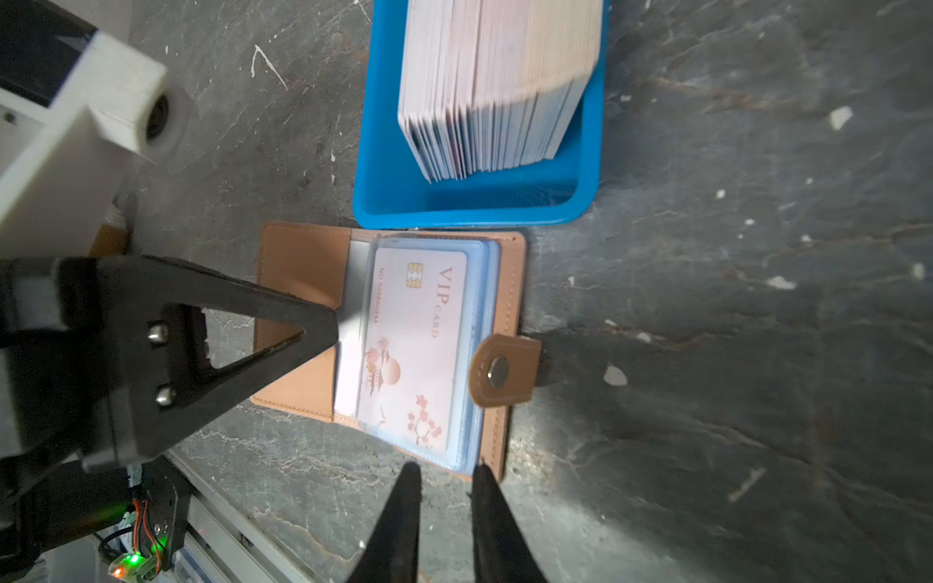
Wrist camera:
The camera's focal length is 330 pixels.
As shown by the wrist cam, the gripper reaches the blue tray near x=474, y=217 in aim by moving up.
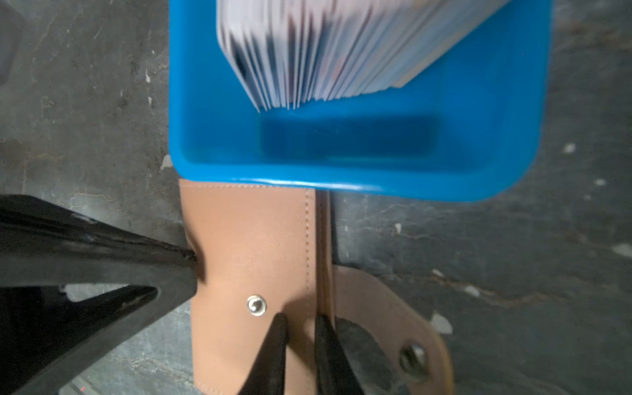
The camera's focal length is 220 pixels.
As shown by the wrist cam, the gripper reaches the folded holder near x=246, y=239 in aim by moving up.
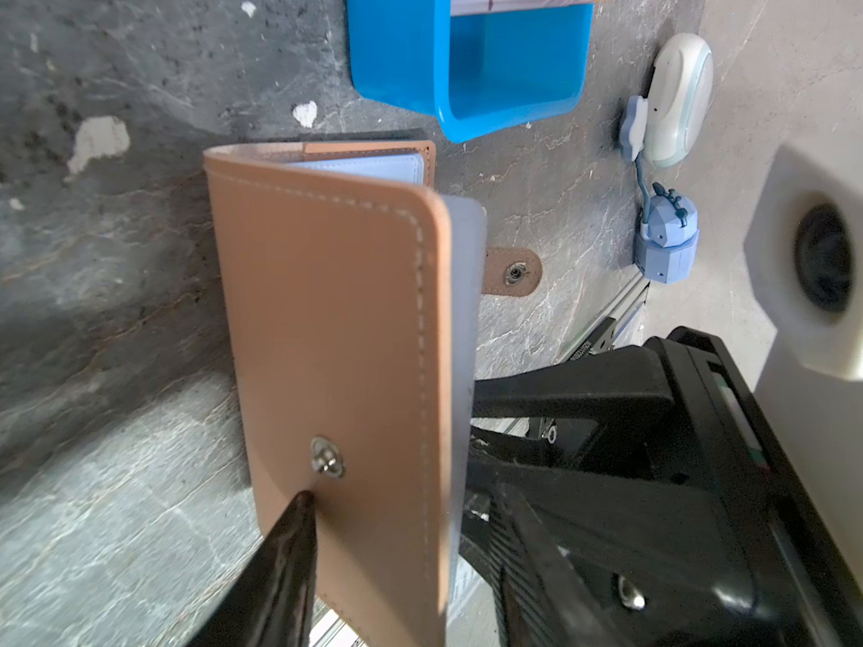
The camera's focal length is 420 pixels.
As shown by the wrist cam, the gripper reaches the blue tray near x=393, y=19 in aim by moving up.
